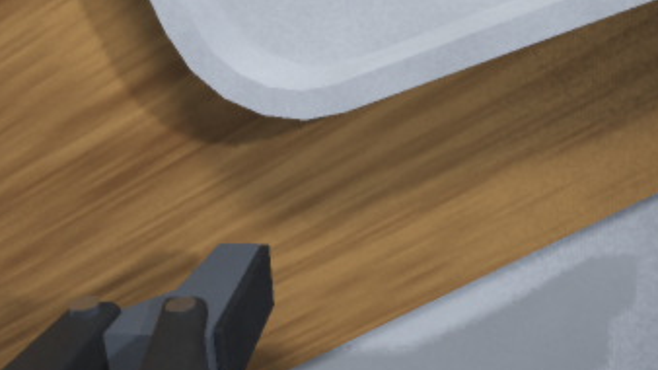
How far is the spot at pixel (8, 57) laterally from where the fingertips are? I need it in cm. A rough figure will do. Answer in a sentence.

In the left-right direction, the spot at pixel (8, 57) is displaced from the claw by 11 cm left.

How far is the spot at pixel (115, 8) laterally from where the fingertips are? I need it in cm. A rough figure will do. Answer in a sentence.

In the left-right direction, the spot at pixel (115, 8) is displaced from the claw by 8 cm left.

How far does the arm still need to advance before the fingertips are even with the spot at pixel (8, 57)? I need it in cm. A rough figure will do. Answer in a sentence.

Only counting the approach direction, the spot at pixel (8, 57) is forward of the fingertip plane by 3 cm.

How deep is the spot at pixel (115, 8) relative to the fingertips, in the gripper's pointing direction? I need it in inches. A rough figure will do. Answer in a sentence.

In the gripper's forward direction, the gap from the tips to the spot at pixel (115, 8) measures 1 in.

